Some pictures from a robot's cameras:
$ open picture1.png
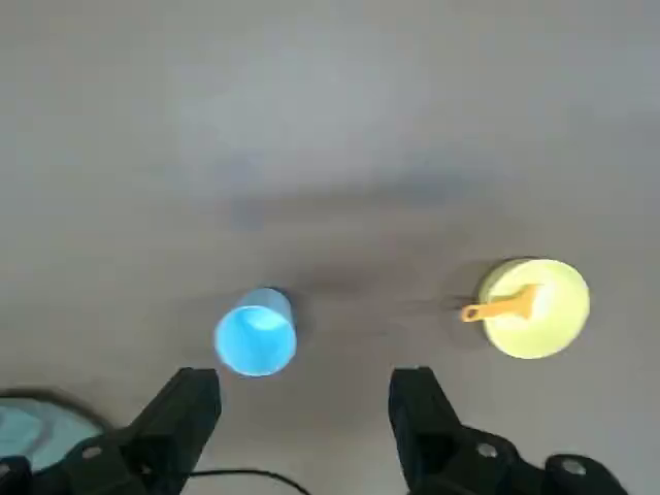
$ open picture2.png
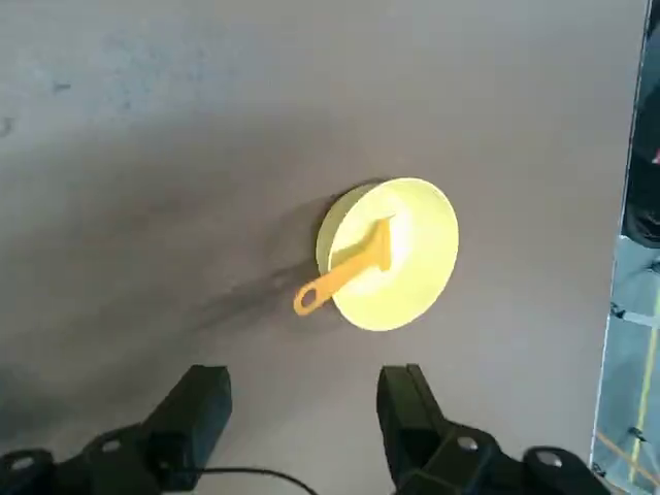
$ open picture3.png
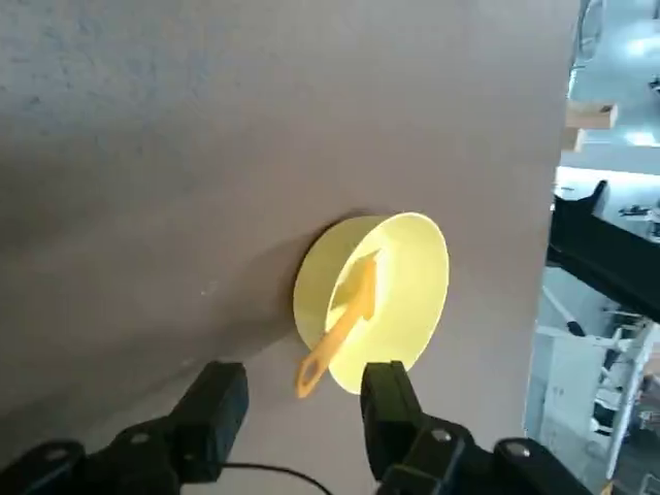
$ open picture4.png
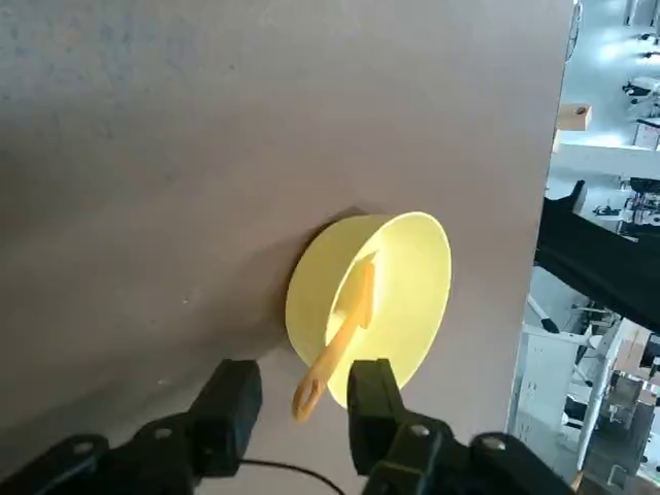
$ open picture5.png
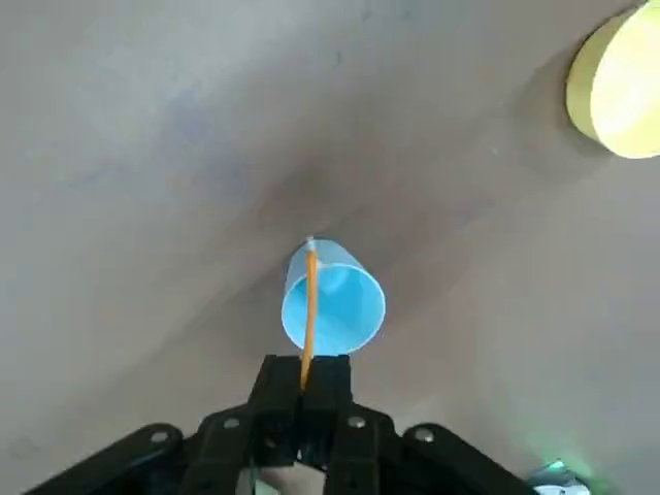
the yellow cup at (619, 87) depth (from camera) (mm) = 341
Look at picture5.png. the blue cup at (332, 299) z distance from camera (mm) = 363
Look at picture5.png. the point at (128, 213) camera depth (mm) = 317
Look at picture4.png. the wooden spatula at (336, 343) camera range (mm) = 192
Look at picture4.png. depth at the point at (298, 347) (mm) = 219
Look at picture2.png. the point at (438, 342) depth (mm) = 419
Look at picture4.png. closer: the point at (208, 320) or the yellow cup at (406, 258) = point at (208, 320)
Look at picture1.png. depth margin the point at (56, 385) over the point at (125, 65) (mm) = 83
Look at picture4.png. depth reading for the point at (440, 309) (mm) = 272
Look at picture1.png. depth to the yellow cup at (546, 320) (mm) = 479
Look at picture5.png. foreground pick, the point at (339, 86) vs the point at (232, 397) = point at (339, 86)
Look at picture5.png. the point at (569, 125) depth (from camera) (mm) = 352
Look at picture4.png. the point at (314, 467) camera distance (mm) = 289
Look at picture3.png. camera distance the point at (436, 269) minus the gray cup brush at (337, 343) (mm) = 73
